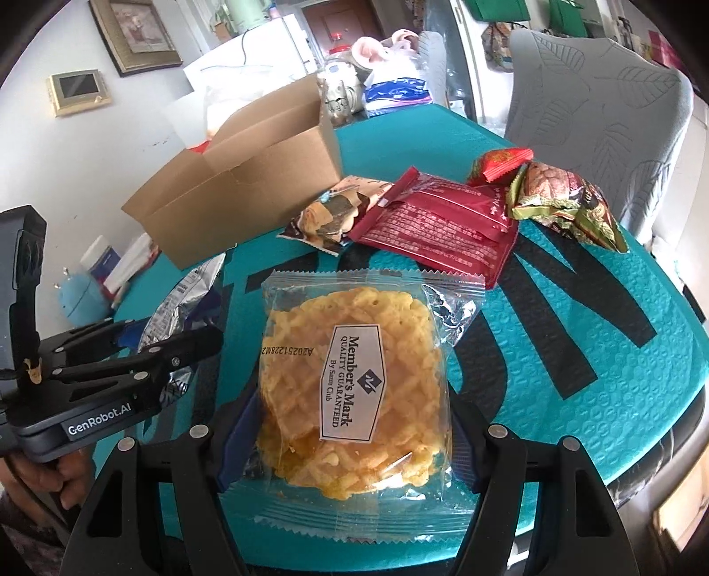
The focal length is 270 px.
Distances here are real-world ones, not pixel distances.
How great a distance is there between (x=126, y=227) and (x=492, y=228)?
774 mm

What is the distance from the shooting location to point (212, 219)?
253 mm

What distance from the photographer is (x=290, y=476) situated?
0.080m

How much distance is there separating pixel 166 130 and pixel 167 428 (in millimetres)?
1057

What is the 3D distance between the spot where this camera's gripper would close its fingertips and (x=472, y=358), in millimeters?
64

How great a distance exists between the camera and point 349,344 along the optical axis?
0.096 m

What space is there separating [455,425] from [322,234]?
0.163 m

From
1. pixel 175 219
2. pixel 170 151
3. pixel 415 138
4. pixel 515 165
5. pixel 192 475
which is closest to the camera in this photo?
pixel 192 475

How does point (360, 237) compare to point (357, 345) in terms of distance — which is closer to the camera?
point (357, 345)

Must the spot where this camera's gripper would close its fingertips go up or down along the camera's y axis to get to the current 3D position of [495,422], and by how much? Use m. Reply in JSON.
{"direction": "down", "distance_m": 0.020}

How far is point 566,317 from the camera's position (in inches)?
4.77

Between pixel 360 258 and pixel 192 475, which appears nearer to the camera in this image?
pixel 192 475

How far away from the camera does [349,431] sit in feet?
0.264

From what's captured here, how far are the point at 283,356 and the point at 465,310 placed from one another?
0.077m

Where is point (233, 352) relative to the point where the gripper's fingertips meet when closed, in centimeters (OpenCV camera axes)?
(-8.7, 0.0, 5.8)

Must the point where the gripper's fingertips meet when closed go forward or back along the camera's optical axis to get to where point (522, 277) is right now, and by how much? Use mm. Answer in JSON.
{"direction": "forward", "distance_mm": 20}

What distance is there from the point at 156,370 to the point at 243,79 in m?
0.683

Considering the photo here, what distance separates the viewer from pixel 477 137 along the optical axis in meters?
0.293

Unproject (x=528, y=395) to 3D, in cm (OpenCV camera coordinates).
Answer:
(8.8, 4.5, 10.7)

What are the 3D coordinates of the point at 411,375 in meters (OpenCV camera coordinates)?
(0.021, 0.025, 0.088)

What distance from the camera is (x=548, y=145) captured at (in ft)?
1.112

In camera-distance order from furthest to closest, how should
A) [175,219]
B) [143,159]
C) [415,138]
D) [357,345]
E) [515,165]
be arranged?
[143,159] > [415,138] > [175,219] > [515,165] > [357,345]

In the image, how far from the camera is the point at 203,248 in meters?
0.282

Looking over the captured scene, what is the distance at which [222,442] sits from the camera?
0.218 feet

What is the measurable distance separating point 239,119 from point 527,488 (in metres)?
0.654

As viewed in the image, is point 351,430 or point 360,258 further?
point 360,258

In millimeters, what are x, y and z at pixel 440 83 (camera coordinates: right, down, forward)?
(225, -538, 484)
